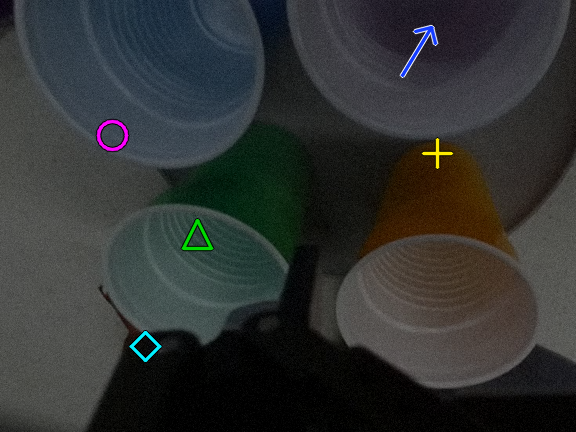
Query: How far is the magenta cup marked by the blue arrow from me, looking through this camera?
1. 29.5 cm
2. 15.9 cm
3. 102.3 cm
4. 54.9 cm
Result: 1.
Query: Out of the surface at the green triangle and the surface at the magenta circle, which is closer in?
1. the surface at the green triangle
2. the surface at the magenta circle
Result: 2.
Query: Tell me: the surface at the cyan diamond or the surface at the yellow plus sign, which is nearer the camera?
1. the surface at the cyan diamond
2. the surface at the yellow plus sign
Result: 1.
